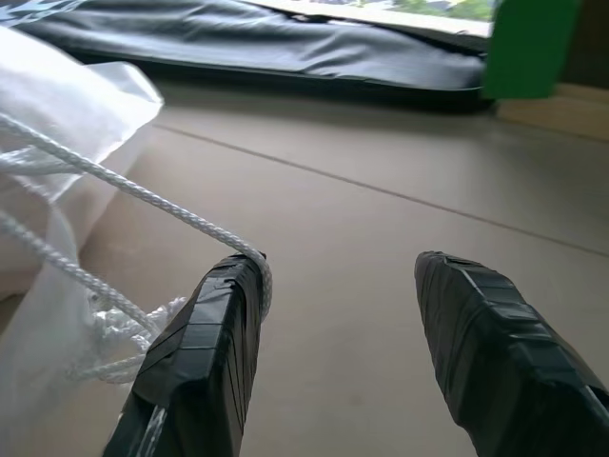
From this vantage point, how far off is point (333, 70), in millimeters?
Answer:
332 millimeters.
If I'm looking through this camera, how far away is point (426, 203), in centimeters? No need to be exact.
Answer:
24 centimeters.
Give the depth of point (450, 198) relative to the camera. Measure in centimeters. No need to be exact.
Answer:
24 centimeters.
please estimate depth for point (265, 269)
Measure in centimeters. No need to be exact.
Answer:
10 centimeters.
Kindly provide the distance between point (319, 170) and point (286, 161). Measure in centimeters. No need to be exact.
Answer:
3 centimeters.
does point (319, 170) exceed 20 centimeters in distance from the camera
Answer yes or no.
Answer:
Yes.
